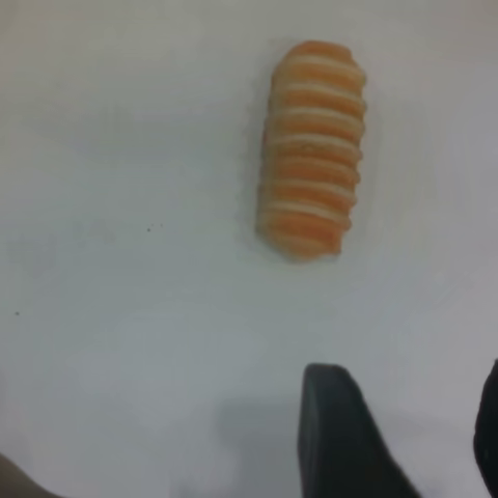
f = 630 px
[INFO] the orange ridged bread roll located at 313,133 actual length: 5.7 inches
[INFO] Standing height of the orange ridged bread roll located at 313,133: 1.7 inches
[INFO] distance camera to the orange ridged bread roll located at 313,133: 15.4 inches
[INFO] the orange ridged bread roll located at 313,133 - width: 2.4 inches
